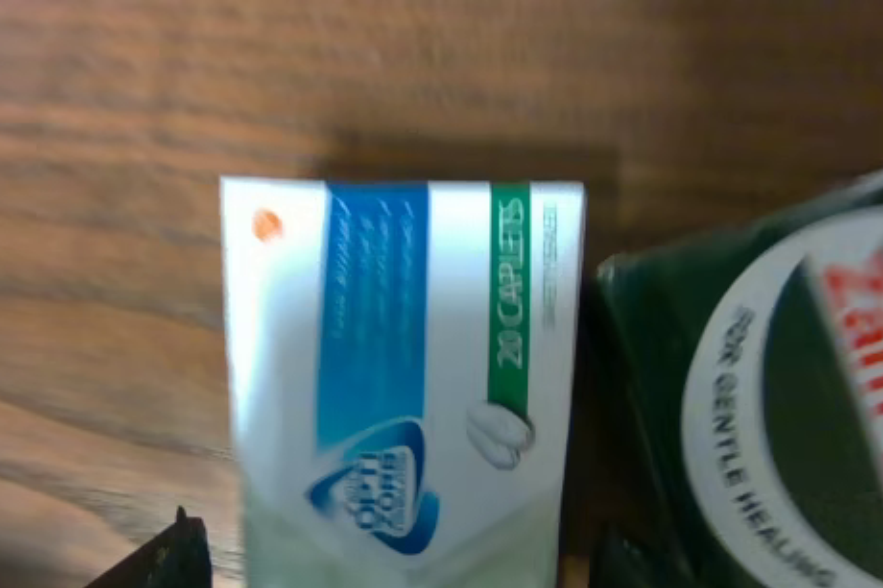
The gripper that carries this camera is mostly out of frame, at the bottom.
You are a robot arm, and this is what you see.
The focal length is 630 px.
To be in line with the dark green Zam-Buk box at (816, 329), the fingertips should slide 56 millimeters to the right.
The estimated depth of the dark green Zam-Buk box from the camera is 82 millimeters.
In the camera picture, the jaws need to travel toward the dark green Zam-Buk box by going up.
